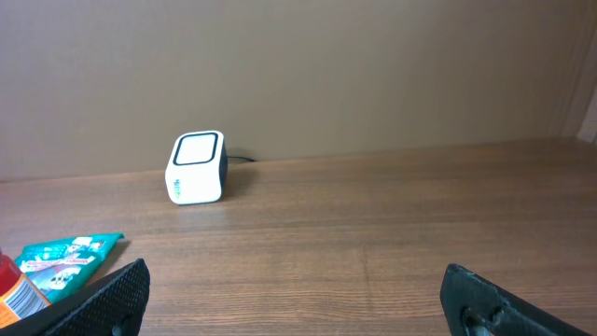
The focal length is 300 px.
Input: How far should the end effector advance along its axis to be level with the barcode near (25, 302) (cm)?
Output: about 7.9 centimeters
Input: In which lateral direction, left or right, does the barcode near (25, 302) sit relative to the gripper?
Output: left
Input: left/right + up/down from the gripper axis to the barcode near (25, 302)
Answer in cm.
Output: 19.0 centimeters left / 10.3 centimeters down
